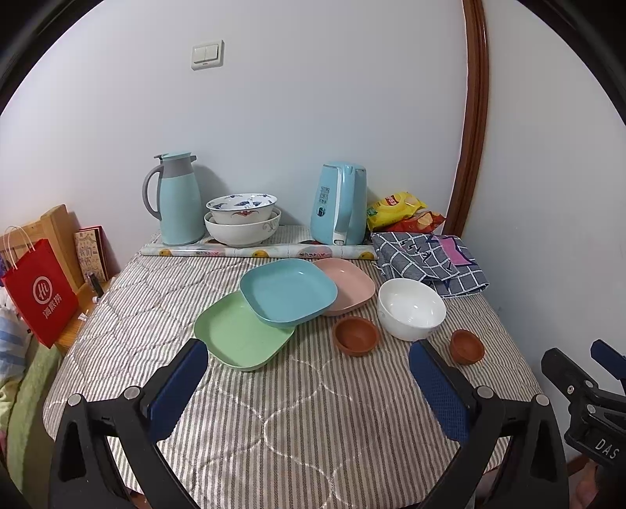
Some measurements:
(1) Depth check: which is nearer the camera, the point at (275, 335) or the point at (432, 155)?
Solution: the point at (275, 335)
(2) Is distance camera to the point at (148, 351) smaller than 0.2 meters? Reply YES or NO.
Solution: NO
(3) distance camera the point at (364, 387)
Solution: approximately 0.300 meters
